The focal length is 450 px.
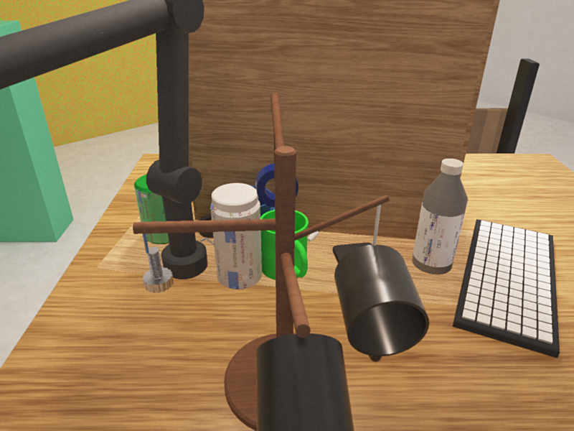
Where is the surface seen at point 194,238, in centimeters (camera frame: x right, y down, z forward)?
(-14.5, 3.7, 71.3)

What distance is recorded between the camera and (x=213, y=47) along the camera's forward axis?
0.699m

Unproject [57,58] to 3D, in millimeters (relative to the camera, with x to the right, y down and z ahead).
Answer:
(-228, -155, 449)

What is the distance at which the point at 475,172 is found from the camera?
41.98 inches

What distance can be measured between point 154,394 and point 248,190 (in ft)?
0.954

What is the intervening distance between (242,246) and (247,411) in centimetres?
22.9

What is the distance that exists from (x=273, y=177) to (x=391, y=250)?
0.576 feet

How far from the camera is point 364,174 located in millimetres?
768

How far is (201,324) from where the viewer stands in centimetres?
63.3

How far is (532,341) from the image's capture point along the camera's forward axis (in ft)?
1.934

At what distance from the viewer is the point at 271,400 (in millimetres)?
301

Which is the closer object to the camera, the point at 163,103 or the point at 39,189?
the point at 163,103

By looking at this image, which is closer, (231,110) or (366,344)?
(366,344)

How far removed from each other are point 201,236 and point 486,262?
1.600ft

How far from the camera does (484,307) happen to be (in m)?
0.640

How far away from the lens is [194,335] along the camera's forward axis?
61.5 centimetres

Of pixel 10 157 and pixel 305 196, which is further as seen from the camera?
pixel 10 157
